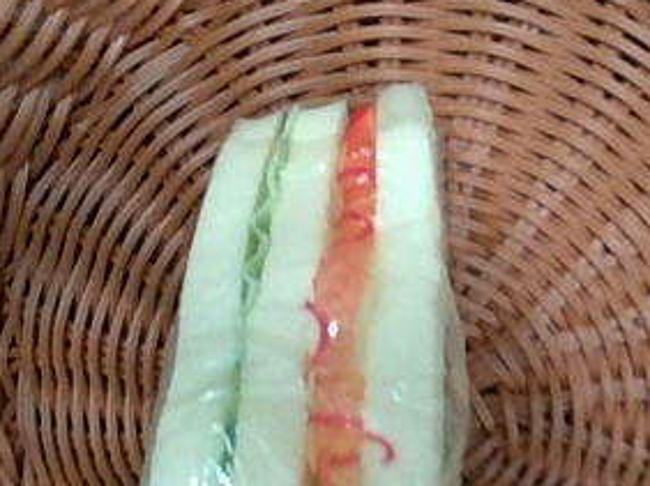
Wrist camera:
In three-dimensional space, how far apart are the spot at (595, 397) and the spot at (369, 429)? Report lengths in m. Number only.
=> 0.088
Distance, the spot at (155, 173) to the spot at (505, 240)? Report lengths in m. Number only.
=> 0.088
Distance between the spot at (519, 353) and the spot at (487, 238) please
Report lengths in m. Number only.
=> 0.029
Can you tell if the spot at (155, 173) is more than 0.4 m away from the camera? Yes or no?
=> No
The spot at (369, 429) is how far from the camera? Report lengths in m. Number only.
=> 0.147
